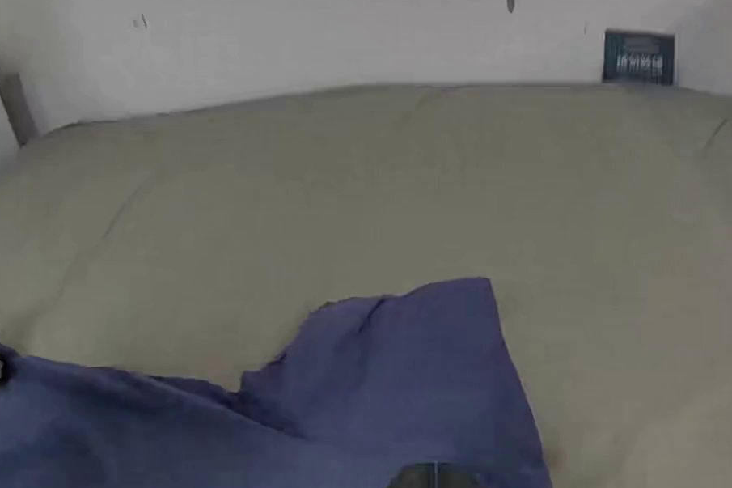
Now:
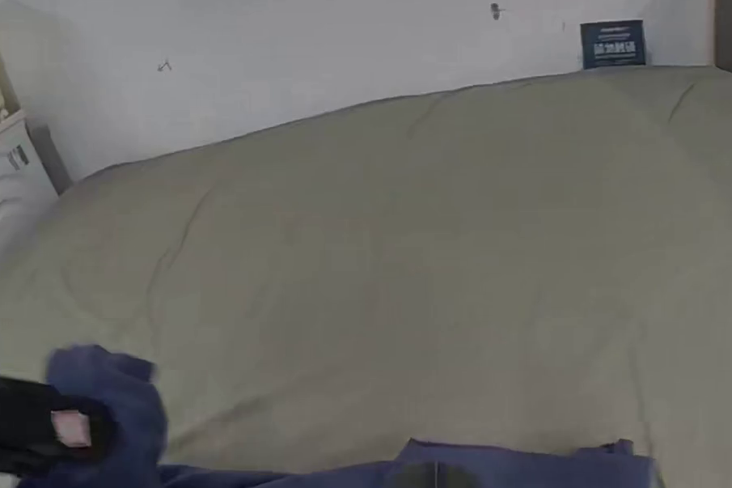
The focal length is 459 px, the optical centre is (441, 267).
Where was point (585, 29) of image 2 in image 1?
[609, 36]
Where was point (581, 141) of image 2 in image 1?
[592, 172]
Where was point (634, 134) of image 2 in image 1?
[657, 174]
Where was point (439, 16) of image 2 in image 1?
[447, 0]
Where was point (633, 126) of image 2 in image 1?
[657, 162]
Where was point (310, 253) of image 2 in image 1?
[234, 281]
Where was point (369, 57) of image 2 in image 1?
[362, 36]
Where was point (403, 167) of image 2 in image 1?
[371, 175]
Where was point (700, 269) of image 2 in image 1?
[728, 388]
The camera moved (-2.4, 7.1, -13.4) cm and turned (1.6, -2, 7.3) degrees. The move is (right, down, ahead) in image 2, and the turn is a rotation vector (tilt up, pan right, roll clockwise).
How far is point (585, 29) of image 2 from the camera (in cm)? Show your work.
Match in image 1: (609, 36)
Lens distortion: too large to triangulate
Depth by eye ≈ 107.4 cm
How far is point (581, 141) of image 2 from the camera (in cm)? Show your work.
Match in image 1: (592, 172)
Lens distortion: too large to triangulate
Depth by eye ≈ 72.0 cm
